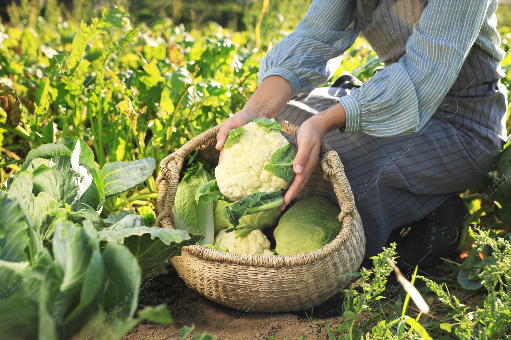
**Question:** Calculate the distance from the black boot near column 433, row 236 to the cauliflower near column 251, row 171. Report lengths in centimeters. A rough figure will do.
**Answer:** 49

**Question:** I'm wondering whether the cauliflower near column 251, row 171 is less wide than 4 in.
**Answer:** No

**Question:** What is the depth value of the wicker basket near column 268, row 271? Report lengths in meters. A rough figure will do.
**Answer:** 0.91

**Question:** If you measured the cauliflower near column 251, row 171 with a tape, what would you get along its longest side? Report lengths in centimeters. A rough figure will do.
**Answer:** 25

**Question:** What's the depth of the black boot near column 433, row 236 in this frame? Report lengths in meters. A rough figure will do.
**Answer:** 1.20

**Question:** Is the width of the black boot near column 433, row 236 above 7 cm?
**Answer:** Yes

